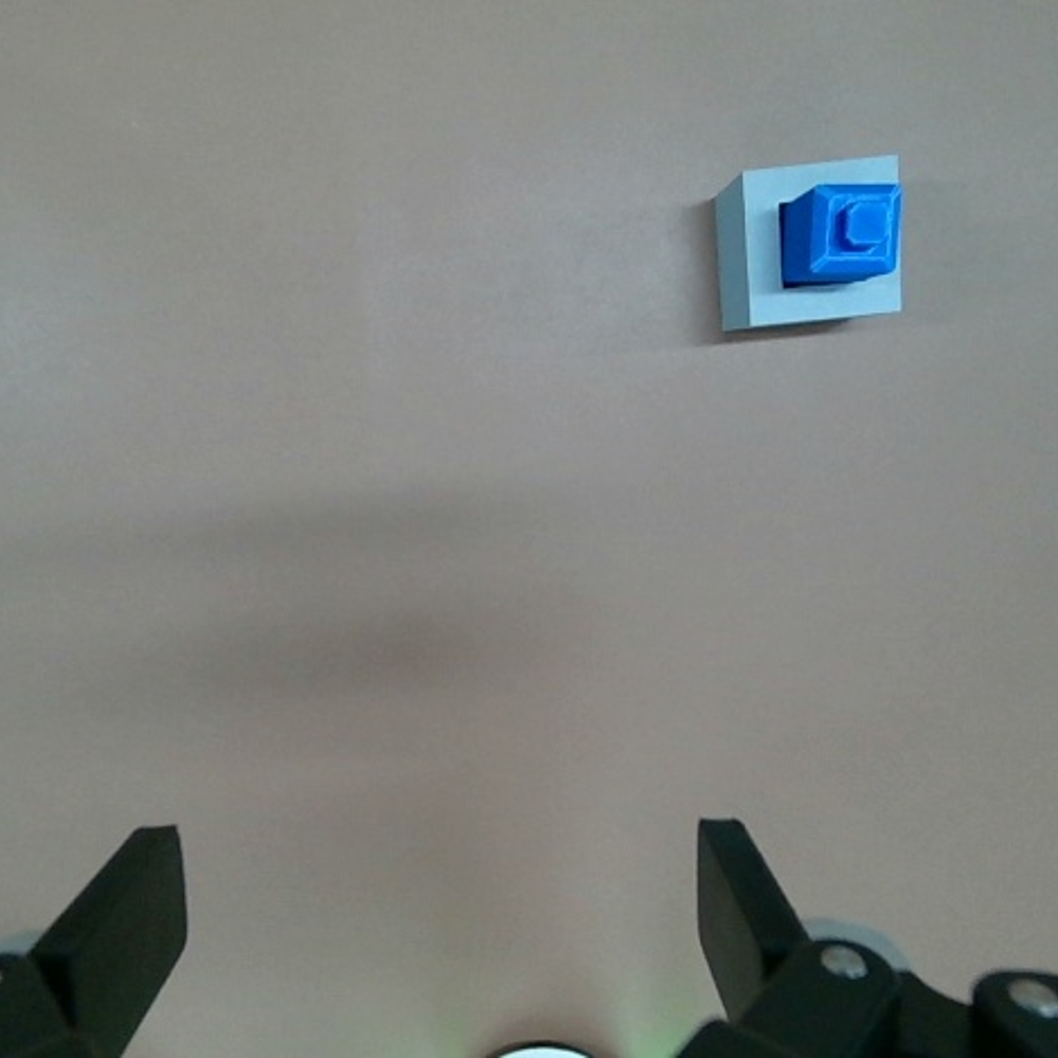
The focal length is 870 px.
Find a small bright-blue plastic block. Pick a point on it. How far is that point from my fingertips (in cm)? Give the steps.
Where the fingertips would meet: pixel (448, 817), depth ≈ 15.5 cm
Small bright-blue plastic block: pixel (840, 226), depth ≈ 45.8 cm
Forward = object depth - fingertip depth = 45.8 - 15.5 = 30.3 cm
Right of the fingertips ≈ 18.9 cm
Down from the fingertips ≈ -20.9 cm
Distance = sqrt(forward^2 + right^2 + down^2) = sqrt(30.3^2 + 18.9^2 + (-20.9)^2) = 41.4 cm
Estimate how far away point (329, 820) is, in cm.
67.2
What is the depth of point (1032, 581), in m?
0.626
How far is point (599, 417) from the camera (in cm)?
61.5
